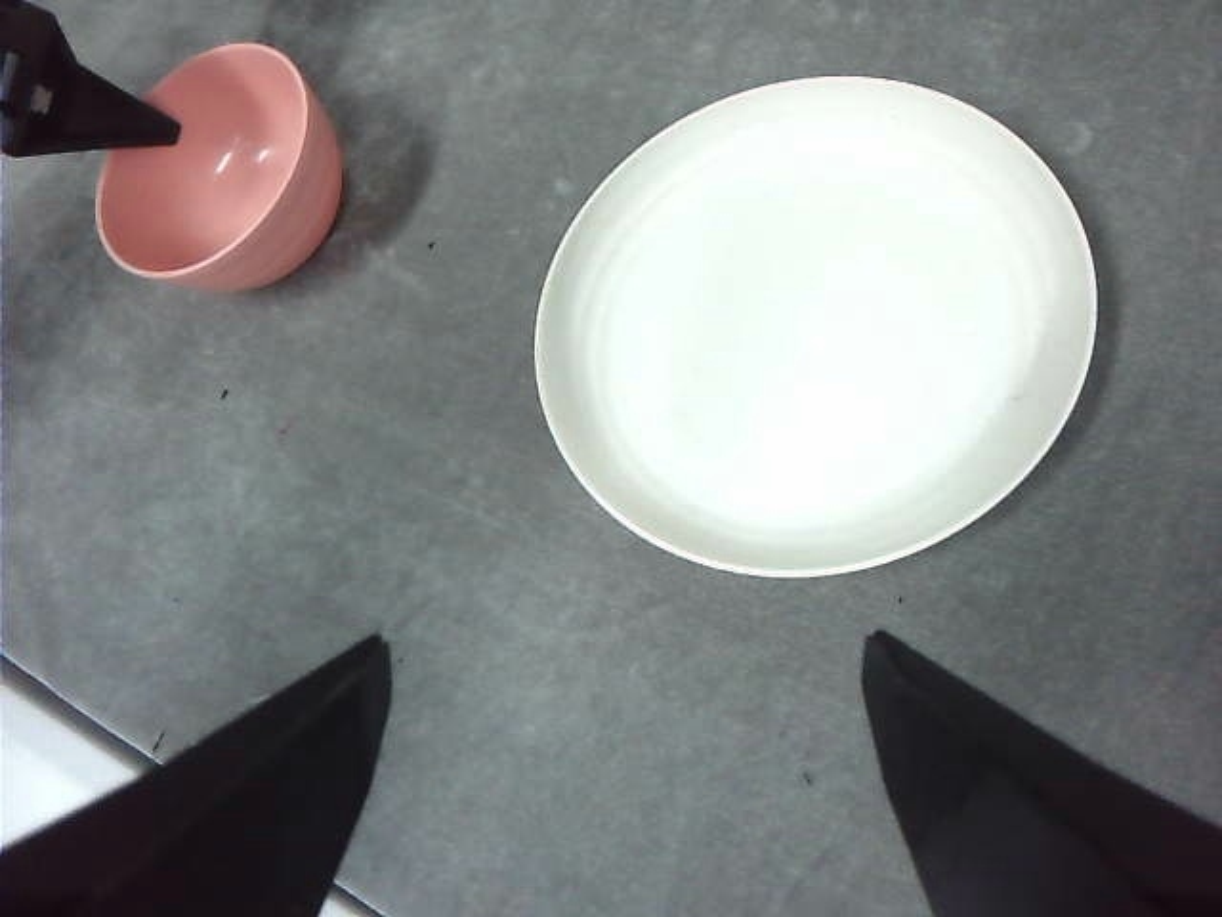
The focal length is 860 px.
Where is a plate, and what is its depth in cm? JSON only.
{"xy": [820, 325], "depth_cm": 33.8}
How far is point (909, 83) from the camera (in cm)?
36.5
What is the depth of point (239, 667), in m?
0.363
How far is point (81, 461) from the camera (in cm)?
42.9
